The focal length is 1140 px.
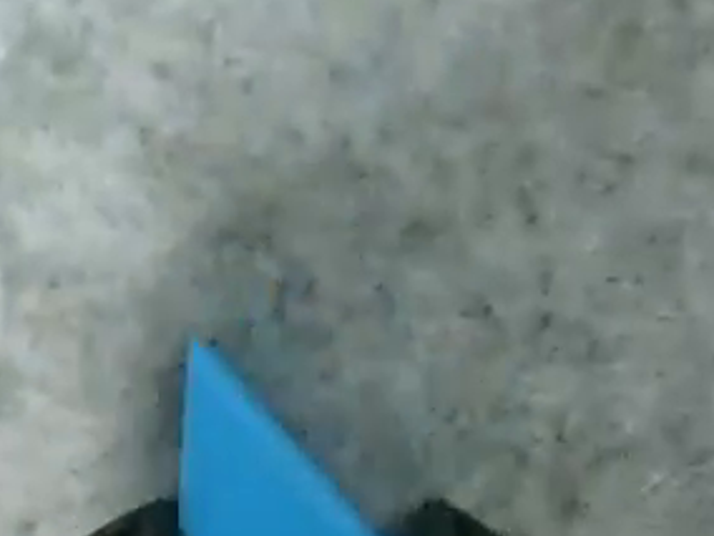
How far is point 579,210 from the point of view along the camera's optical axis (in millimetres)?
110

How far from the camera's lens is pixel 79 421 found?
0.111 metres

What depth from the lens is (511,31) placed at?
107 millimetres

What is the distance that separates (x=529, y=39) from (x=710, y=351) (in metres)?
0.035

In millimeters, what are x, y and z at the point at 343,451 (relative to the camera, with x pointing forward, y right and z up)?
(113, -1, -18)

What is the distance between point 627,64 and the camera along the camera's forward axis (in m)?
0.108

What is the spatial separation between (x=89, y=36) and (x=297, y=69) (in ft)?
0.063

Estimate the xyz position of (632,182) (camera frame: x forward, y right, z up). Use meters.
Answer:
(0.110, 0.026, 0.008)

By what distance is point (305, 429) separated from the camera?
11.2 centimetres

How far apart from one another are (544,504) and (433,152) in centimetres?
3.7

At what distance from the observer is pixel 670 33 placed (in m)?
0.108

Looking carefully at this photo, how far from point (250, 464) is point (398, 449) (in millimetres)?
15

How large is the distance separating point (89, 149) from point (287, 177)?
0.062ft

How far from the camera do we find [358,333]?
11.1 centimetres

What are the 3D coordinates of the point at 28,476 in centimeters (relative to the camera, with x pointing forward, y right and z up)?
(11.1, -3.3, -2.1)

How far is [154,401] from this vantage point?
11.1 centimetres

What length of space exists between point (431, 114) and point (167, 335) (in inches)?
1.29

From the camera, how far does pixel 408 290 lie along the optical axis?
110 mm
